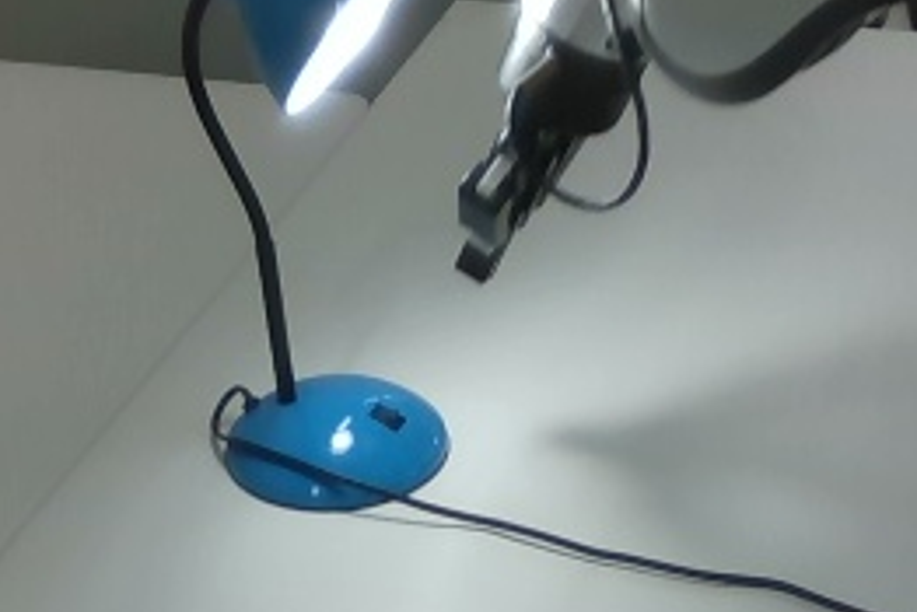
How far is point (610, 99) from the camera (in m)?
1.14
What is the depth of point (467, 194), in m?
1.17
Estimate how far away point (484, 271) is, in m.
1.25
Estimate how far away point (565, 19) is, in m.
1.10
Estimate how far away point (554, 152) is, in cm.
117.7
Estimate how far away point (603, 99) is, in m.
1.14
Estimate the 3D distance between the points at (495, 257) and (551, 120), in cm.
11.7
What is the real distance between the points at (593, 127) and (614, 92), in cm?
2.3
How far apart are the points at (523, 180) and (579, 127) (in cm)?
4.9
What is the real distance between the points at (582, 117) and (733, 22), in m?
0.19
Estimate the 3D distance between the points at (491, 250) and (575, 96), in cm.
12.9
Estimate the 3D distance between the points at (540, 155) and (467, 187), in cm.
4.8
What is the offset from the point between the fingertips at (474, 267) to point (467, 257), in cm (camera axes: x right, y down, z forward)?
-0.5, -0.3, -1.8
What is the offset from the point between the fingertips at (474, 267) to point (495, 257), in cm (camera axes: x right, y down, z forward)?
1.1, -0.3, -2.0
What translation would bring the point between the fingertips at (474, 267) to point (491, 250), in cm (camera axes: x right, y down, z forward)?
0.8, -0.6, -2.6
